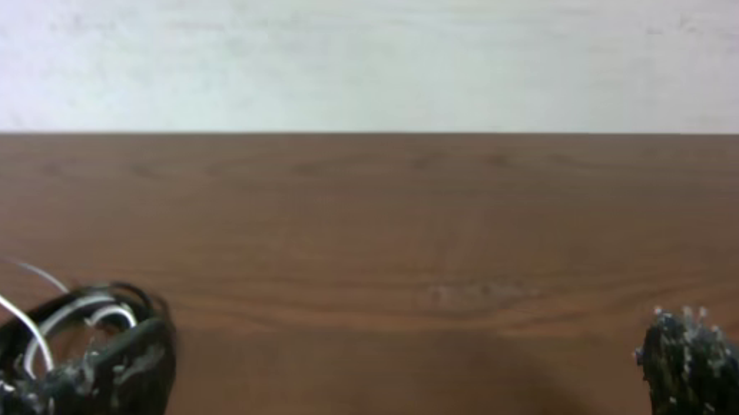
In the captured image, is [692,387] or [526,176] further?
[526,176]

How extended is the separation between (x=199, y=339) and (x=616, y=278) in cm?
31.2

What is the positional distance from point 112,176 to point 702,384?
584 mm

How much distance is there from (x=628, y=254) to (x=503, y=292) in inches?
4.82

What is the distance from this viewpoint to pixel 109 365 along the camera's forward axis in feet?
0.261

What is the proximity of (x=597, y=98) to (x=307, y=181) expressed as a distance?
372 mm

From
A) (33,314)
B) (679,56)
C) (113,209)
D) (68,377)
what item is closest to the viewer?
(68,377)

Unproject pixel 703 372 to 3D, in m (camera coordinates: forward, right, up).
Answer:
(0.074, 0.056, -0.028)

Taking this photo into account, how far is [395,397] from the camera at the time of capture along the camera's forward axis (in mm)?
278

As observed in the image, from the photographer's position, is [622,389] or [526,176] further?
[526,176]

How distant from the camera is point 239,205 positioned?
47.3 cm

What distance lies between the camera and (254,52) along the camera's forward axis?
0.566 metres

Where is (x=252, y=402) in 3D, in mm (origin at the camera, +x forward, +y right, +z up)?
(282, -69, -116)

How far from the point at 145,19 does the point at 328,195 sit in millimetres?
316

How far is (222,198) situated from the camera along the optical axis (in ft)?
1.604

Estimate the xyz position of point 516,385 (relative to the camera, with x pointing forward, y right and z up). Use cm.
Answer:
(27.8, 8.9, -10.8)

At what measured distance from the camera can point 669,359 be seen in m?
0.084

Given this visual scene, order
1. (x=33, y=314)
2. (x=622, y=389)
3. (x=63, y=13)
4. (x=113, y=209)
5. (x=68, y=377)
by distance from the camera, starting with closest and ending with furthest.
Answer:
(x=68, y=377) < (x=622, y=389) < (x=33, y=314) < (x=113, y=209) < (x=63, y=13)

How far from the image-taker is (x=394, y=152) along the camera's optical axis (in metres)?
0.560

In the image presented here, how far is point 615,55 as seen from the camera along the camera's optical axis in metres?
0.531

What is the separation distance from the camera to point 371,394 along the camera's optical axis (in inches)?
11.05

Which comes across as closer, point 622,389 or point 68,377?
point 68,377

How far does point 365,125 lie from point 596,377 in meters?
0.413
